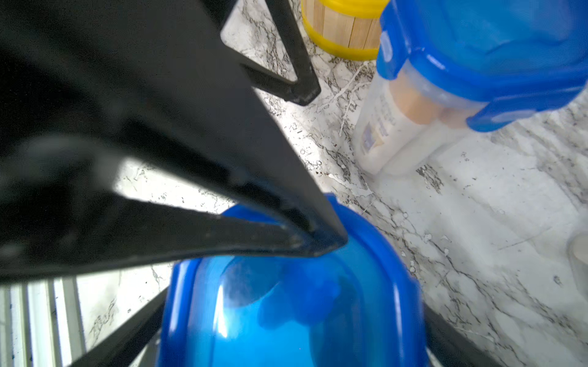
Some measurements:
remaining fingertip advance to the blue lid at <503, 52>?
~1.4 in
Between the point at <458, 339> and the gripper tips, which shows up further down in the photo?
the point at <458, 339>
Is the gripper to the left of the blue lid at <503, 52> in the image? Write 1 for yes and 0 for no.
1
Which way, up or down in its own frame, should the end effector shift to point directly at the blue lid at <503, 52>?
up
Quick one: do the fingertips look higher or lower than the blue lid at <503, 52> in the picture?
lower
